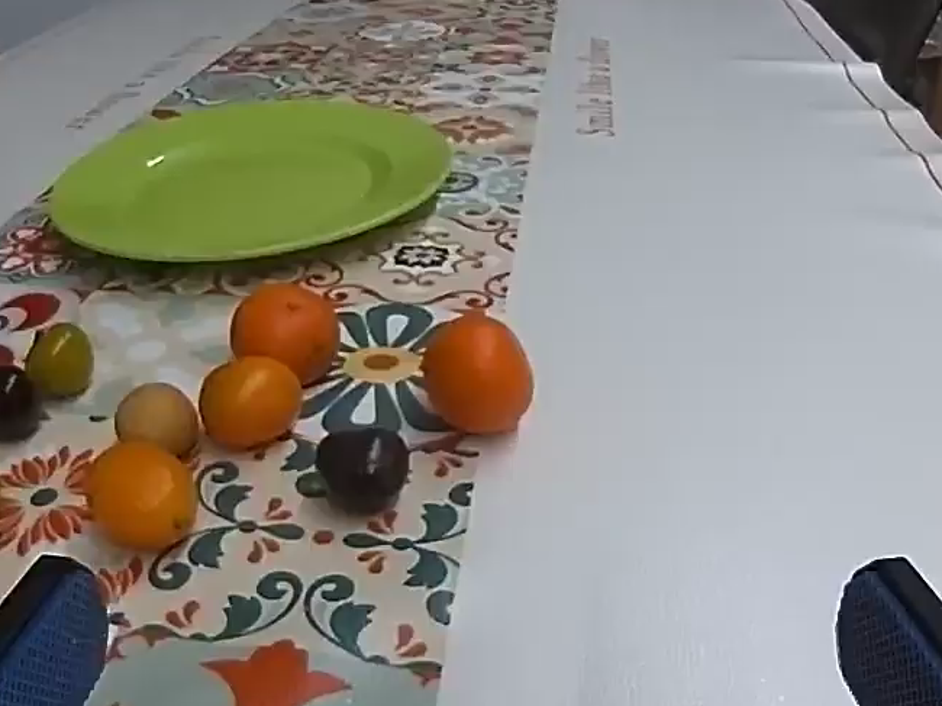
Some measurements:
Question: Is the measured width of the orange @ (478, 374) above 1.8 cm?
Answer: yes

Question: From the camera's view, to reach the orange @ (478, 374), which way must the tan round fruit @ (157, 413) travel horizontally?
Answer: right

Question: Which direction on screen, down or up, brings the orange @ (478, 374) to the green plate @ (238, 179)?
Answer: up

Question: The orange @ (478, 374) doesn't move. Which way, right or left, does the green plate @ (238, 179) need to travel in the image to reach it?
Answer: right

